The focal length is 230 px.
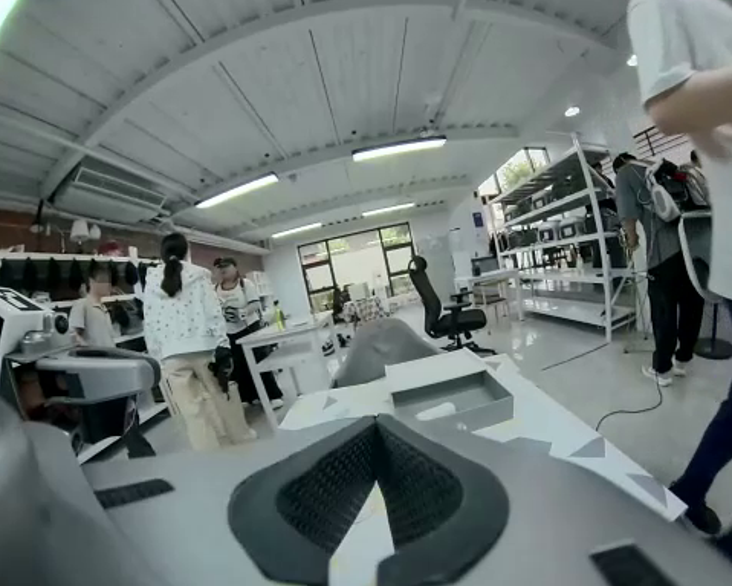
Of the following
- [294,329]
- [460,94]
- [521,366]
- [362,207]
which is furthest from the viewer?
[362,207]

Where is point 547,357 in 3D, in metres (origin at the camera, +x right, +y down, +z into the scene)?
(1.695, 0.589, 1.751)

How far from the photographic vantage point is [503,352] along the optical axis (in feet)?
6.98

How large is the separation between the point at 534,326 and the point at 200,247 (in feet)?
19.72

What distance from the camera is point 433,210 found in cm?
513.2

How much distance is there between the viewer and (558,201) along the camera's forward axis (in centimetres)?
199.1

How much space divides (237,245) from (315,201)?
6.655 feet

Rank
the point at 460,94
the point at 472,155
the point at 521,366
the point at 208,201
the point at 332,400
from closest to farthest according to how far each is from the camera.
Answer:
the point at 332,400
the point at 521,366
the point at 460,94
the point at 208,201
the point at 472,155

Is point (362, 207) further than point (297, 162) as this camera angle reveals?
Yes

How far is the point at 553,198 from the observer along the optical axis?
84.26 inches

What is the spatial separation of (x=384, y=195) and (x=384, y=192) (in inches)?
2.86

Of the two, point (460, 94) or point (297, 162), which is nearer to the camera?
point (460, 94)

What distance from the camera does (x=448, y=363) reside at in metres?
0.57

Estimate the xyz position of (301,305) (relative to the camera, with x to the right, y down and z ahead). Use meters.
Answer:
(-1.473, 0.275, 5.189)

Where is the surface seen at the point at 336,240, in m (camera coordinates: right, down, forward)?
(-0.637, -1.139, 4.978)

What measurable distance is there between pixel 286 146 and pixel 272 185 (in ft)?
3.66

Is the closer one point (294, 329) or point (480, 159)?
point (294, 329)

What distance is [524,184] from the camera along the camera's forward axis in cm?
251.4

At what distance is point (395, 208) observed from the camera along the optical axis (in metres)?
4.88

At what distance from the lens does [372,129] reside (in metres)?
2.71

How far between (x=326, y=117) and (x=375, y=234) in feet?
9.28

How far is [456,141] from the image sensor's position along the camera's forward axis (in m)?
2.95

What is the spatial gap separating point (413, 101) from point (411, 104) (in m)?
0.06
